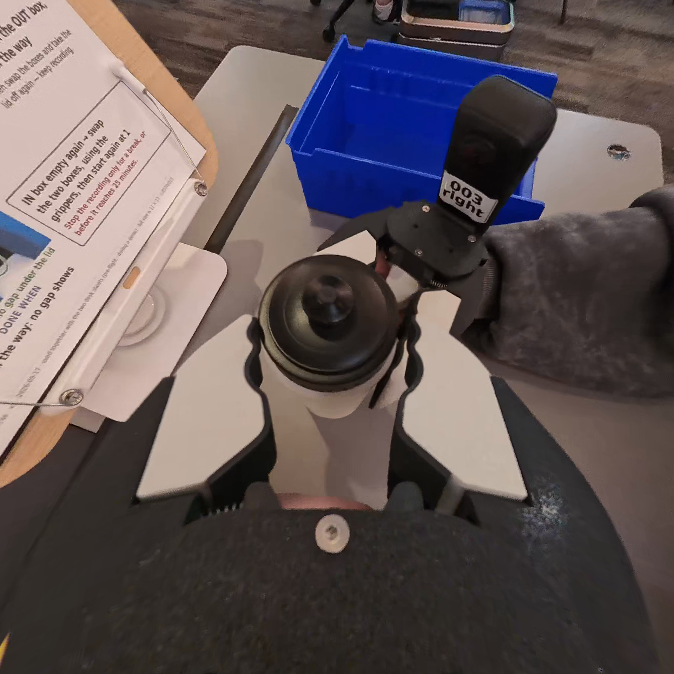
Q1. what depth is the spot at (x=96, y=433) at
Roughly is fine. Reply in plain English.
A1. I'd say 30 cm.

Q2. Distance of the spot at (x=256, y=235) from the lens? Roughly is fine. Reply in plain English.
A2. I'd say 39 cm.

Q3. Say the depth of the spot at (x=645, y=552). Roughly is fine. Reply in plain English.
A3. It's 27 cm away.

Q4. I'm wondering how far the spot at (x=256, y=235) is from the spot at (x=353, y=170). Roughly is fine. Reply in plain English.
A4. About 16 cm, straight-line.

